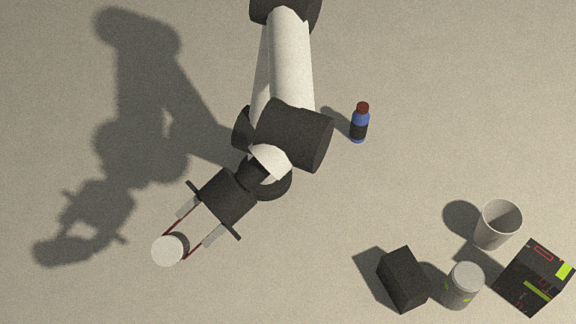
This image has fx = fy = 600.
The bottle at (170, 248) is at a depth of 0.96 meters.
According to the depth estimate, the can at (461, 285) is 1.18 meters from the camera.
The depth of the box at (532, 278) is 1.17 meters.
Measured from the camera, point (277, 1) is 1.06 meters away.
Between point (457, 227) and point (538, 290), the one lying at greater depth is point (457, 227).
